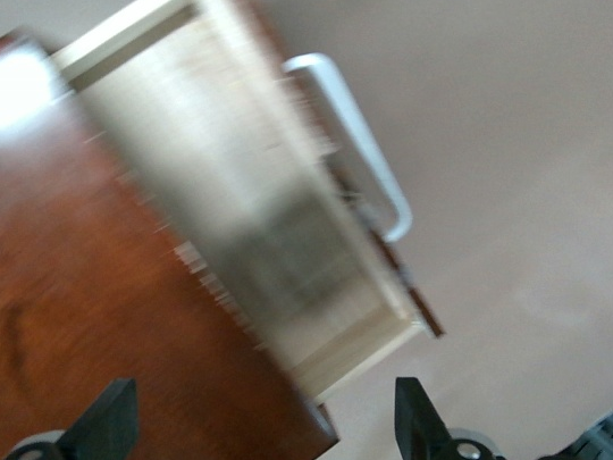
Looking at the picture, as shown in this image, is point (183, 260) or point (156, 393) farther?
point (156, 393)

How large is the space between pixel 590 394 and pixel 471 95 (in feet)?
1.79

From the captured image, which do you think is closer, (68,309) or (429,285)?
(68,309)

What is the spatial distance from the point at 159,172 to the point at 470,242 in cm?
41.1

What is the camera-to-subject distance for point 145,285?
0.27m

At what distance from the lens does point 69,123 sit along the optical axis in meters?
0.23

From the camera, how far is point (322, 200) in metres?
0.38

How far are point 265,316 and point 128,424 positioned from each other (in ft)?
0.83

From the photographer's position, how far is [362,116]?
1.612 ft

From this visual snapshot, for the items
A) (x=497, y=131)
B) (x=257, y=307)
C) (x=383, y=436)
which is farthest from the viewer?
(x=383, y=436)

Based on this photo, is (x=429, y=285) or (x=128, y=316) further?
(x=429, y=285)

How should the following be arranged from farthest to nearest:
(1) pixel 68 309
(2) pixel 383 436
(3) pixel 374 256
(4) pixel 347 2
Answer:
(2) pixel 383 436, (4) pixel 347 2, (3) pixel 374 256, (1) pixel 68 309

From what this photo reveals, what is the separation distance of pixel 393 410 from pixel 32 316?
1.683 ft

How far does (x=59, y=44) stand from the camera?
39.4cm

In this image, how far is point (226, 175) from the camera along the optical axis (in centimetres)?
35.1

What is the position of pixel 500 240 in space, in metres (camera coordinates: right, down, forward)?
(0.256, 0.013, 0.588)

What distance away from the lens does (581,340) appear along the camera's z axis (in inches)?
26.92

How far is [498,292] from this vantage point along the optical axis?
61.3 centimetres

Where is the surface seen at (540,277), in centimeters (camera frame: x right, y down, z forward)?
(32.9, 6.7, 62.6)

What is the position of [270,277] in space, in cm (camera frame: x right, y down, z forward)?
(-3.1, 4.2, 38.6)

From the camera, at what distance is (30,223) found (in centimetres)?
24.0

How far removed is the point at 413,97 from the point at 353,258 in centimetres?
22.1

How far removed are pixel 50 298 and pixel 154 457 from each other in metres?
0.14
